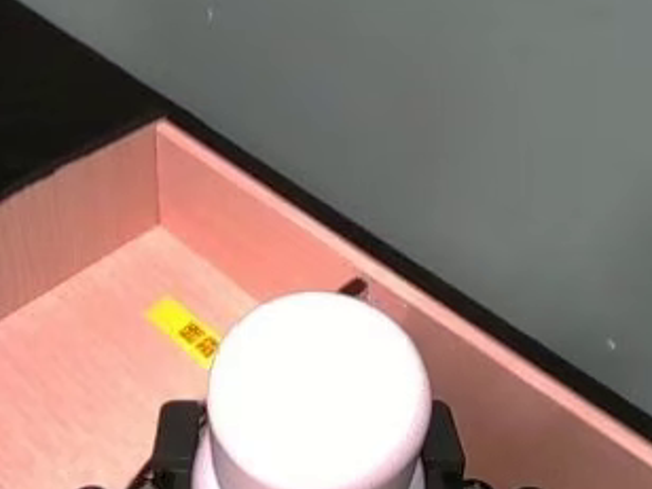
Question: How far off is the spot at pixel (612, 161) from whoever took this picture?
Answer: 36.9 cm

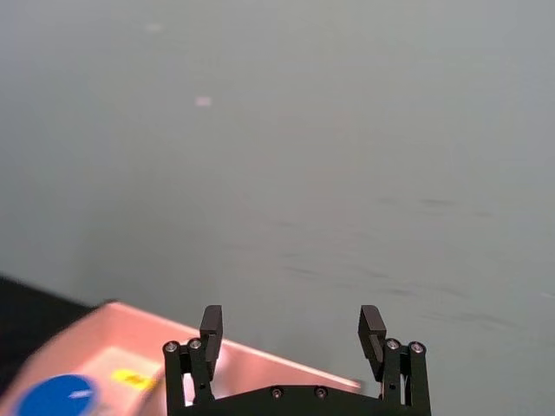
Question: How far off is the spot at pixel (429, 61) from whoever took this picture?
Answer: 36.1 cm

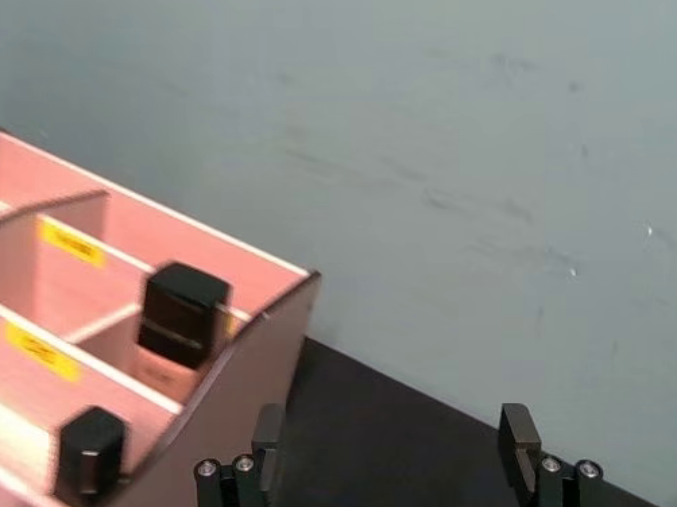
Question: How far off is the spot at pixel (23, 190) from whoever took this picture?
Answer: 40.9 cm

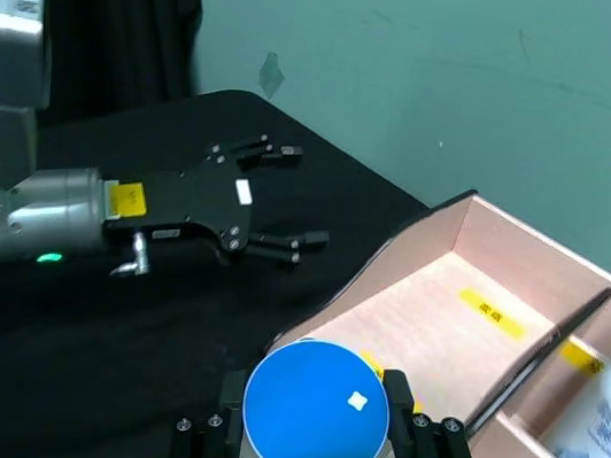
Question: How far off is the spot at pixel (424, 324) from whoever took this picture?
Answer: 30.4 cm

